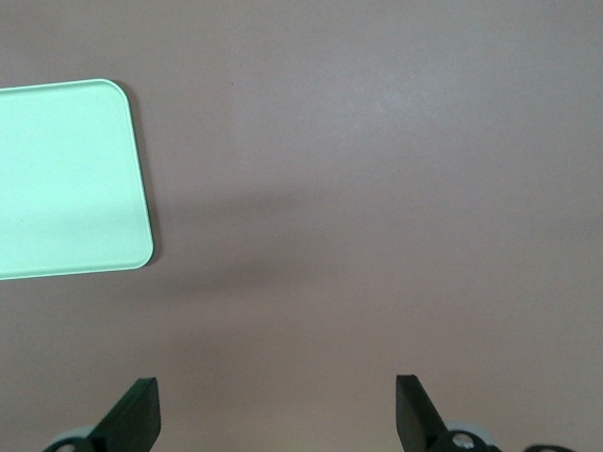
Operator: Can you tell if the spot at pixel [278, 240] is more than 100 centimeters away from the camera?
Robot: no
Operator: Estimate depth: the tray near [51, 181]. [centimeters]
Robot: It's 57.5 centimeters away.
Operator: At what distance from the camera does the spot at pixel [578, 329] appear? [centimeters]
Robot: Its depth is about 60.3 centimeters.
